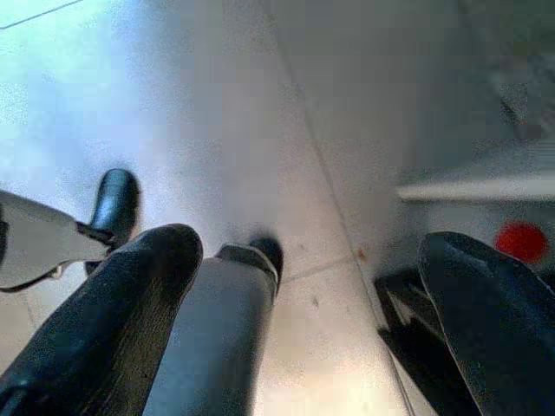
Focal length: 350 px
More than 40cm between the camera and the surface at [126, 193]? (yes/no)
Yes.
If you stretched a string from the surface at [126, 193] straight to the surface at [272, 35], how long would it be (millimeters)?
It comes to 343mm.
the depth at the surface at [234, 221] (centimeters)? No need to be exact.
It's roughly 57cm from the lens.
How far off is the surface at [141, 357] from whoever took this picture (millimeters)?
I'd estimate 67mm.
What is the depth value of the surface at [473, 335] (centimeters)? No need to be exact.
8cm.
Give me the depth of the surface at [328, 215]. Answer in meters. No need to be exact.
0.57m, roughly.
